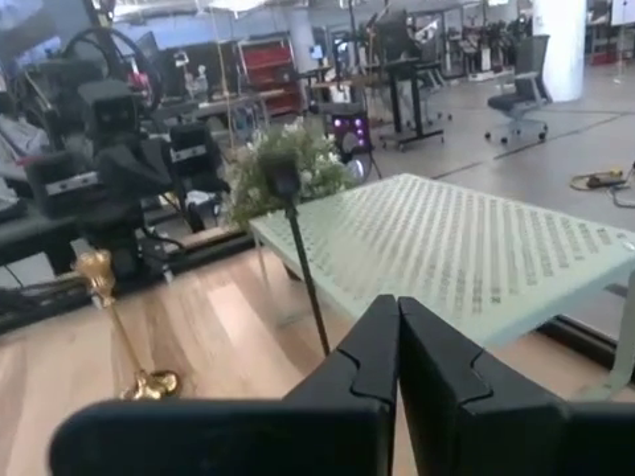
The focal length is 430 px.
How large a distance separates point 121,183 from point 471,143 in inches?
180.88

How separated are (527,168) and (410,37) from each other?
2.012m

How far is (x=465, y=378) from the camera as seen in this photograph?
63mm

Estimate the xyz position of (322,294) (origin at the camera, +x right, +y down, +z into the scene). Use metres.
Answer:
(0.004, 0.042, 0.320)

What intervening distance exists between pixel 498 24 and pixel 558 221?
17.745ft

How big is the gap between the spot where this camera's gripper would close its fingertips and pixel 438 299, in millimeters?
176

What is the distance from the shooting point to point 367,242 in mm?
378

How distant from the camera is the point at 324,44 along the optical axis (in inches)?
189.80

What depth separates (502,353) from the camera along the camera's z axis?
412 millimetres

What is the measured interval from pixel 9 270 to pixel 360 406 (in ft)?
3.508

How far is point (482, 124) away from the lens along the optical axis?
5.029 m

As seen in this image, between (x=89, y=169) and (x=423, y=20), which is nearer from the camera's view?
(x=89, y=169)

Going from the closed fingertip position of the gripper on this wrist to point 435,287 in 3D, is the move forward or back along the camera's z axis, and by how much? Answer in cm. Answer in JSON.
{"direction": "forward", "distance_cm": 17.7}

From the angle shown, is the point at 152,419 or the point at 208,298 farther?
the point at 208,298

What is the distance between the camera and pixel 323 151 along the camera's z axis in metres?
0.559

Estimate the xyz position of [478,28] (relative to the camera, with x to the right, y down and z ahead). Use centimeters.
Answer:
(186.1, -242.5, 481.5)

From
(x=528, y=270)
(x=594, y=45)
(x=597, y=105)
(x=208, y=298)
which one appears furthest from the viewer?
(x=594, y=45)

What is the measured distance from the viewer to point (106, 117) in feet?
1.526

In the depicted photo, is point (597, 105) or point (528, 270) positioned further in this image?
point (597, 105)

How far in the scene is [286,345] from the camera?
49.1 cm

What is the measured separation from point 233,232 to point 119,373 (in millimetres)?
356

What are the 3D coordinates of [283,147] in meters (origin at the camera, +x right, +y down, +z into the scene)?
(-0.041, -0.114, 0.549)

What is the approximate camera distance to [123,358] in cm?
53.3

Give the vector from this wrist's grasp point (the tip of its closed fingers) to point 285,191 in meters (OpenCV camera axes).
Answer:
(-0.041, -0.051, 0.187)

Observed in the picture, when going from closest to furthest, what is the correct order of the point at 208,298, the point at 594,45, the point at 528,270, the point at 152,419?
the point at 152,419
the point at 528,270
the point at 208,298
the point at 594,45

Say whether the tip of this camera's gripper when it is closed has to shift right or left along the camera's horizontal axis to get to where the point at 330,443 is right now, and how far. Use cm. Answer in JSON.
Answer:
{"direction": "left", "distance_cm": 1.9}

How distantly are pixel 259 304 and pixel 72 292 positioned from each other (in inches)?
12.51
